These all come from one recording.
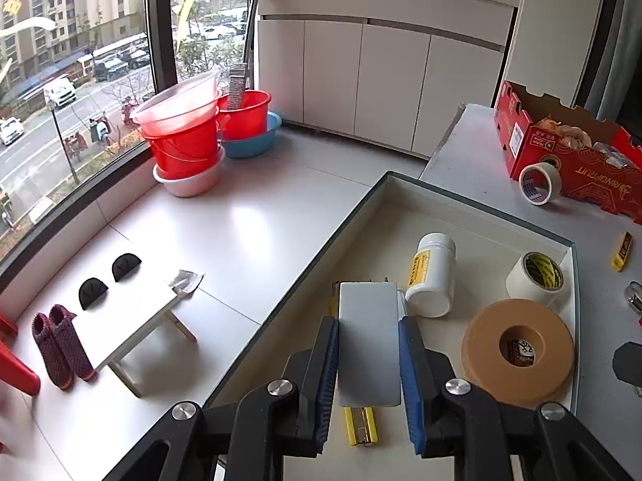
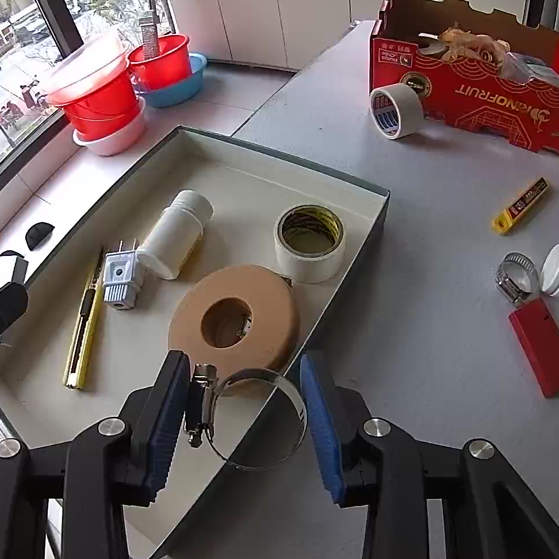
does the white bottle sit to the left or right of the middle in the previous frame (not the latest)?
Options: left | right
right
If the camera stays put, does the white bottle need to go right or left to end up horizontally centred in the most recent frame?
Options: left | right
right
